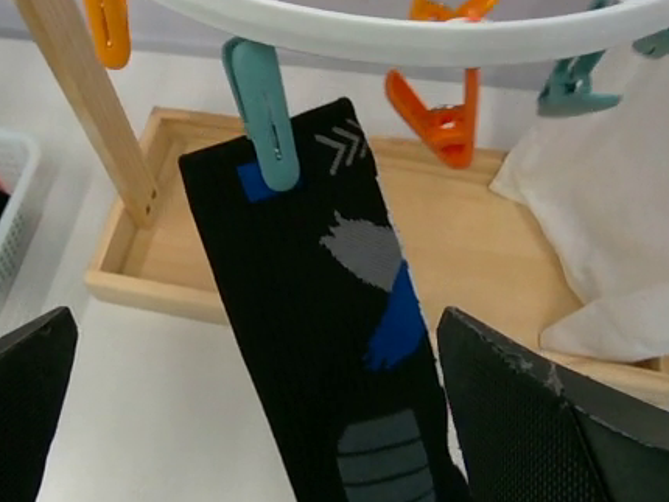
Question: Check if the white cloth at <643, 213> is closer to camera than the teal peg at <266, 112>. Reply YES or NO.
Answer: NO

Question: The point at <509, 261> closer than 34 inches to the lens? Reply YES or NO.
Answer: YES

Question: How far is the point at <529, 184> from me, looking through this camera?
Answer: about 25.9 inches

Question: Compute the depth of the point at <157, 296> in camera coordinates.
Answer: about 23.7 inches

